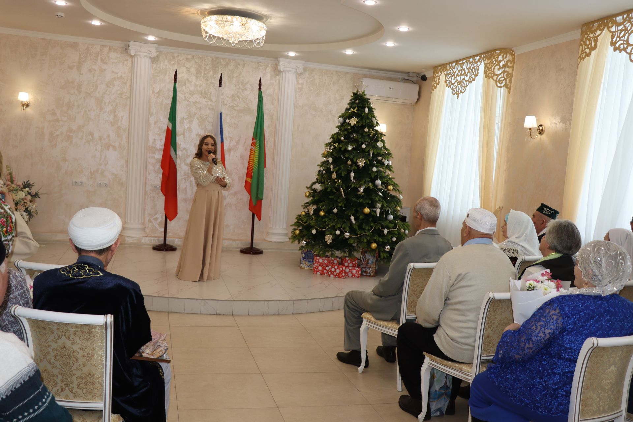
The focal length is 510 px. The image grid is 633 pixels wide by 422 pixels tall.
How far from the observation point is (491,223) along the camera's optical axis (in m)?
3.16

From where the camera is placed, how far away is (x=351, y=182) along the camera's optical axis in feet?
21.7

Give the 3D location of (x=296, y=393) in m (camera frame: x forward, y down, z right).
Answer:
(3.60, 1.28, -0.14)

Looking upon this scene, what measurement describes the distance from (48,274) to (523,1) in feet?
15.0

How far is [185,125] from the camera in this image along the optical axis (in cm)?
817

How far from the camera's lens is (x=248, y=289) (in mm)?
5750

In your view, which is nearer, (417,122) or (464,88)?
(464,88)

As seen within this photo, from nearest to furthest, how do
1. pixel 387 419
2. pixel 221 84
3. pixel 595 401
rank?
1. pixel 595 401
2. pixel 387 419
3. pixel 221 84

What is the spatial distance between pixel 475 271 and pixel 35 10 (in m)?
6.20

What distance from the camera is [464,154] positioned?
7.45 m

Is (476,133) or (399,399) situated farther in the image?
(476,133)

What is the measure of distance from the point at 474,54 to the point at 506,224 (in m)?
3.07

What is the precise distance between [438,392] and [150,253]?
16.7ft

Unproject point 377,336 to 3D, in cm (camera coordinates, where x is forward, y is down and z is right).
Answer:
(497, 122, 59)

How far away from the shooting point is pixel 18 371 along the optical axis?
117 cm

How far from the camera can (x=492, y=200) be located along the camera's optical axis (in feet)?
22.1

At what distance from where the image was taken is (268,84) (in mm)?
8453

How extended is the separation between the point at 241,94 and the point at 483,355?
643 centimetres

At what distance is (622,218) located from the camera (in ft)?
16.1

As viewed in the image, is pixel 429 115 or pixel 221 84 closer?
pixel 221 84

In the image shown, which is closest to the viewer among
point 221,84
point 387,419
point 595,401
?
point 595,401

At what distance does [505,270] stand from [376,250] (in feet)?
11.7

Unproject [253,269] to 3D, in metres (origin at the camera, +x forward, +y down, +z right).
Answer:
(6.85, 0.78, -0.85)
